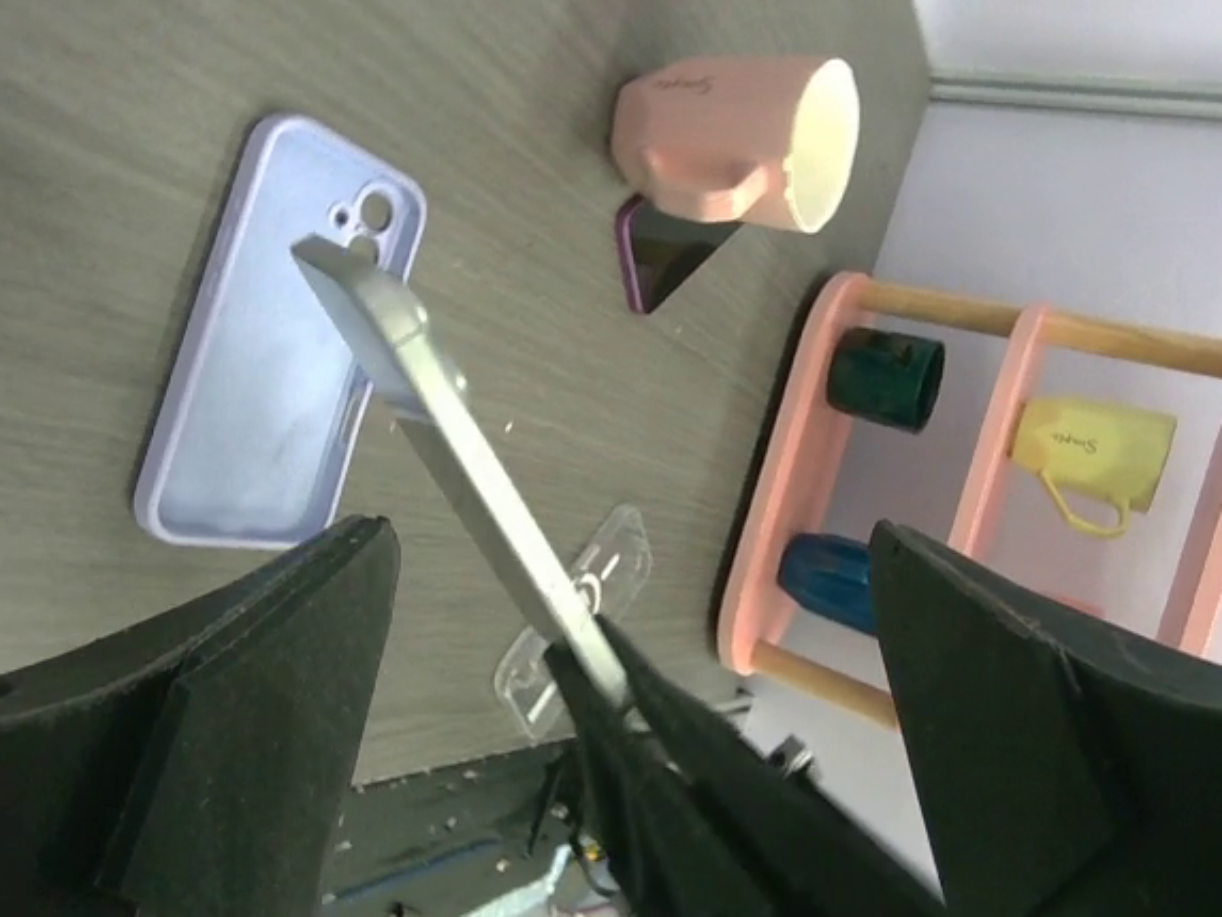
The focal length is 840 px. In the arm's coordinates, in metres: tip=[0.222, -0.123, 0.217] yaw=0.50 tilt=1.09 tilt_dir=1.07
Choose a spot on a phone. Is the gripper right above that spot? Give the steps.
Phone: pixel (267, 393)
Going straight down, the gripper lands at: (63, 359)
Gap right in the picture ≈ 0.062 m
Gap up in the picture ≈ -0.030 m
Picture right, in the arm's axes = (cos(yaw), sin(yaw)) = (cos(0.50), sin(0.50)) = (0.878, 0.479)
Picture up, in the arm's axes = (-sin(yaw), cos(yaw)) = (-0.479, 0.878)
Move = gap right * picture right + gap up * picture up = 0.062 * (0.878, 0.479) + (-0.030) * (-0.479, 0.878) = (0.069, 0.003) m
Target = tip + move = (0.222, -0.123) + (0.069, 0.003) = (0.291, -0.120) m
Distance to move = sqrt(0.069^2 + 0.003^2) = 0.069 m
Lined up (within 0.02 m)? 0.069 >= 0.02, so no
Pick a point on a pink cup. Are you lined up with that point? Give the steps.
Pink cup: pixel (721, 137)
Going straight down, the gripper lands at: (63, 359)
Gap right in the picture ≈ 0.262 m
Gap up in the picture ≈ 0.055 m
Picture right, in the arm's axes = (cos(yaw), sin(yaw)) = (cos(0.50), sin(0.50)) = (0.878, 0.479)
Picture up, in the arm's axes = (-sin(yaw), cos(yaw)) = (-0.479, 0.878)
Move = gap right * picture right + gap up * picture up = 0.262 * (0.878, 0.479) + 0.055 * (-0.479, 0.878) = (0.204, 0.174) m
Target = tip + move = (0.222, -0.123) + (0.204, 0.174) = (0.426, 0.051) m
Distance to move = sqrt(0.204^2 + 0.174^2) = 0.268 m
Lined up (within 0.02 m)? 0.268 >= 0.02, so no
